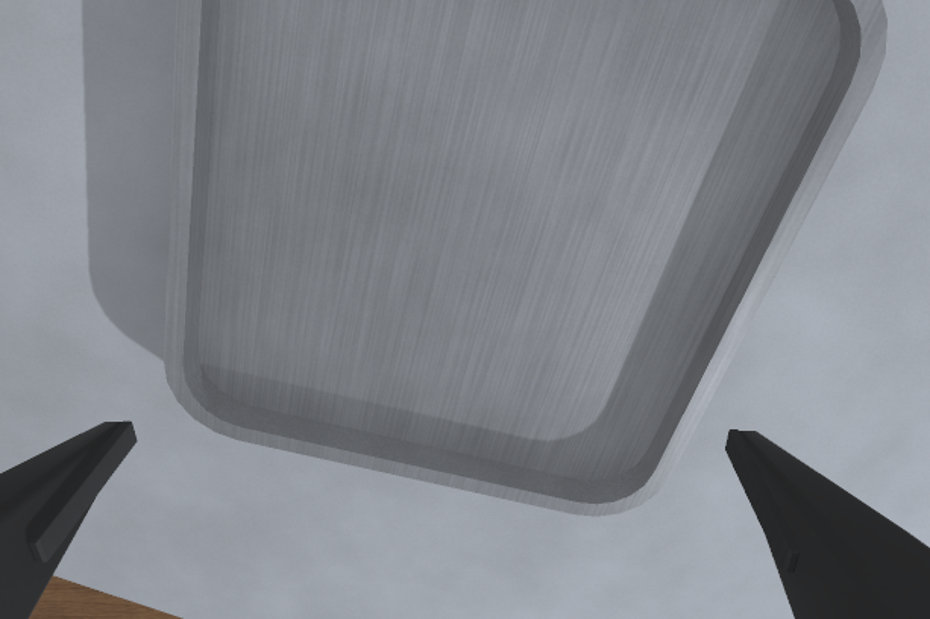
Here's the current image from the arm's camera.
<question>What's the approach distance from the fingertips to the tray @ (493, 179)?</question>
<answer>The tray @ (493, 179): 11cm.</answer>
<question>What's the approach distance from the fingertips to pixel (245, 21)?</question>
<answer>Pixel (245, 21): 11cm.</answer>
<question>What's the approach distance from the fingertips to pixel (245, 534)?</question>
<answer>Pixel (245, 534): 12cm.</answer>
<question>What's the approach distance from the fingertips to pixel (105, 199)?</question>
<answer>Pixel (105, 199): 12cm.</answer>
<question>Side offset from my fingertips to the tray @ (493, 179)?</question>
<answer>Estimate: 1cm right.</answer>
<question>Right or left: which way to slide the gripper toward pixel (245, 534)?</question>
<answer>Looks like left.</answer>
